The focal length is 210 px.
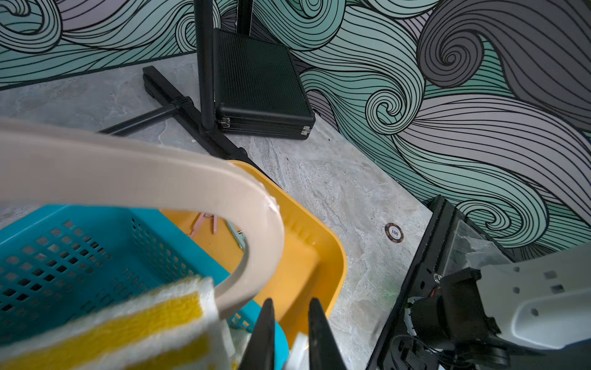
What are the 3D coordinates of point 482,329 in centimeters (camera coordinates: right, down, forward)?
(19.4, 13.3, 20.9)

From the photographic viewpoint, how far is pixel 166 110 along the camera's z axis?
0.389 meters

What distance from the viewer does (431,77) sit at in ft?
1.410

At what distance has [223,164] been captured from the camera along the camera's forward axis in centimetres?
6.3

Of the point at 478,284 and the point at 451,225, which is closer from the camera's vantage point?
the point at 478,284

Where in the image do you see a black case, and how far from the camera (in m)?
(256,80), 0.456 m

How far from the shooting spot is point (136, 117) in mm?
361

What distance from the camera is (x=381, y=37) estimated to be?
449 millimetres

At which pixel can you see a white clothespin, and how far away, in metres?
(299, 349), 0.065 metres

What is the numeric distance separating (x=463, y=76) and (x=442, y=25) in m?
0.097

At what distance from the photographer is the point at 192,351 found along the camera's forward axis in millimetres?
82

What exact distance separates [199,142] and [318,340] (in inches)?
16.08

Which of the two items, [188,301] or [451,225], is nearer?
[188,301]

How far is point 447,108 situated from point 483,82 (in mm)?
65

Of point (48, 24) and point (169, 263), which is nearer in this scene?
point (169, 263)

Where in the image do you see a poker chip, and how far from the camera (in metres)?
[394,233], 0.423 metres

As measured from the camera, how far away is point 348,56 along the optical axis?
511 millimetres

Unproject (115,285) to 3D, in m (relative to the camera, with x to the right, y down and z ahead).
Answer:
(-0.219, 0.112, 0.258)

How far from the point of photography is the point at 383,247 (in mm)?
401

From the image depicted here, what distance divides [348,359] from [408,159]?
44.8 cm
